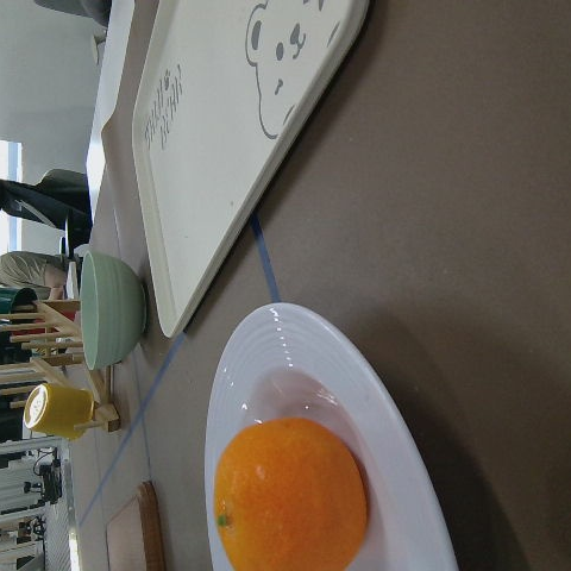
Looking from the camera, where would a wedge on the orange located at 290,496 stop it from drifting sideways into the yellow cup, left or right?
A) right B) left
B

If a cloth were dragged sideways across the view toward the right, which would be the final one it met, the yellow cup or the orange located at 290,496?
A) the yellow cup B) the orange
B

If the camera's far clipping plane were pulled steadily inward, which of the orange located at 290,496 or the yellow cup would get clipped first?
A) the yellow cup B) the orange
A

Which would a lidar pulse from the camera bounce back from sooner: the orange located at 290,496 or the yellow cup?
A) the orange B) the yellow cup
A

